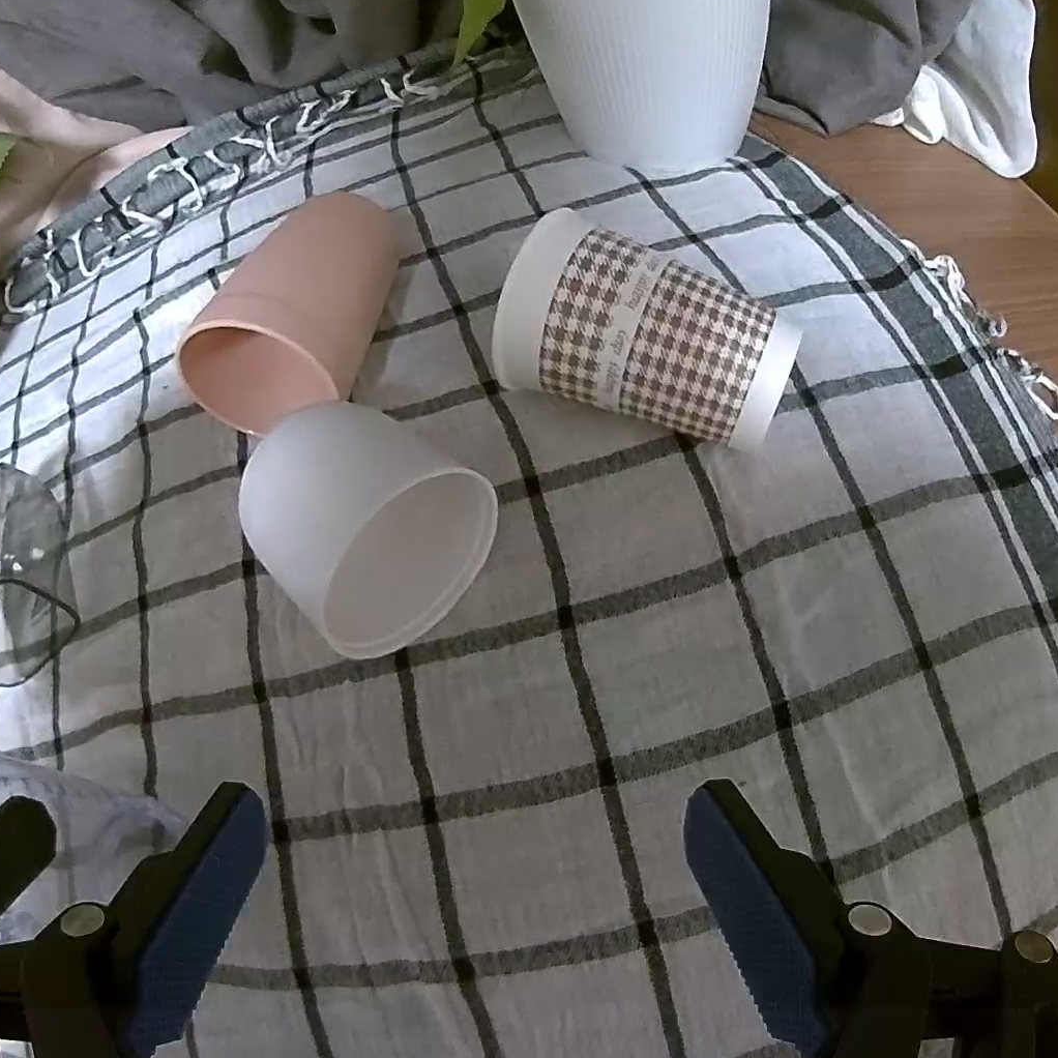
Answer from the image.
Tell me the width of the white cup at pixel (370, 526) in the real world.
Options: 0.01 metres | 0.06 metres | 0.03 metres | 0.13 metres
0.06 metres
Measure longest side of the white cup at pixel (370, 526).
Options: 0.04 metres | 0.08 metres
0.08 metres
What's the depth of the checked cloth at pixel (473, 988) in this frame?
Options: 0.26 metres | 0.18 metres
0.18 metres
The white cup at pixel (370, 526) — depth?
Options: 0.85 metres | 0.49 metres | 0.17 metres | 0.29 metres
0.17 metres
